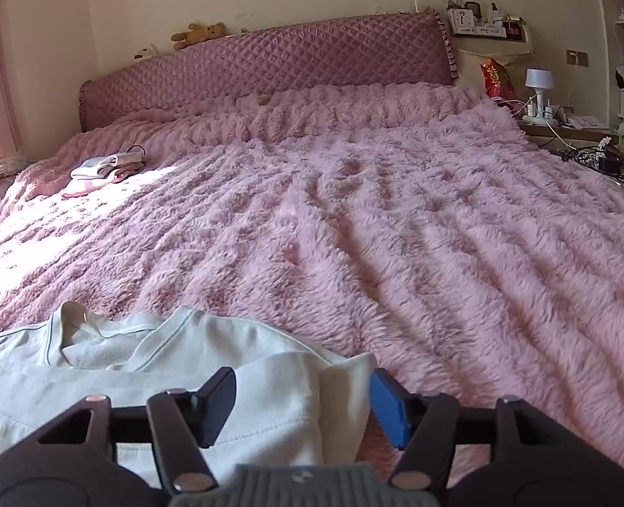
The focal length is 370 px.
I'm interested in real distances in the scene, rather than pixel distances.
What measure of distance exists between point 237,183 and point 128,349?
57.1 cm

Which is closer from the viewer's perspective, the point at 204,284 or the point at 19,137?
the point at 204,284

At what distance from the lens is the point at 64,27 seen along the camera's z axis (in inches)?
60.17

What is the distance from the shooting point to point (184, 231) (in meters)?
0.560

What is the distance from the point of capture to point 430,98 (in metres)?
1.204

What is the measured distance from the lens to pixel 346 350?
0.855 feet

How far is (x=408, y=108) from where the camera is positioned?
123.0cm

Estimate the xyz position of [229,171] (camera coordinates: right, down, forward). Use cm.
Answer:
(-21.4, -21.6, 94.1)

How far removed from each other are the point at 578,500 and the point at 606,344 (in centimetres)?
24.5

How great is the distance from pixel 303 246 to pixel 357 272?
0.094 metres

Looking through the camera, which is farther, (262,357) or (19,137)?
(19,137)

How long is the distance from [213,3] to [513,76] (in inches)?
64.12

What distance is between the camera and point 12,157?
1218 millimetres

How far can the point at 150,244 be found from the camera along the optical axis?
20.97 inches

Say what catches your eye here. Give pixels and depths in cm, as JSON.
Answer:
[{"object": "pale grey shirt", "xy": [111, 385], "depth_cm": 24.8}]

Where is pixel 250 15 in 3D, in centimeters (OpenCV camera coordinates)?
(-32.8, -133.6, 174.0)

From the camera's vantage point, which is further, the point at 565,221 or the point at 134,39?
the point at 134,39

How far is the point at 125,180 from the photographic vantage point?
1.085 m
